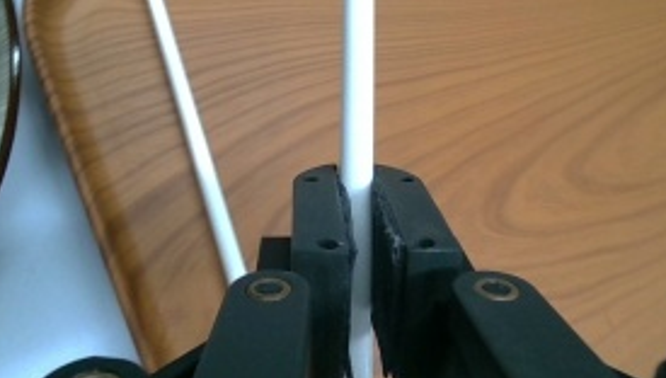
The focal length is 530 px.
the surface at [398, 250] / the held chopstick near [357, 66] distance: 1.6 inches
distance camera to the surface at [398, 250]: 3.3 inches
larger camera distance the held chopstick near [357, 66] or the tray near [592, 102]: the tray
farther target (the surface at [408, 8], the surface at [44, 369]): the surface at [408, 8]
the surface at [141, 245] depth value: 5.5 inches
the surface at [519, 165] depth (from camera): 7.9 inches
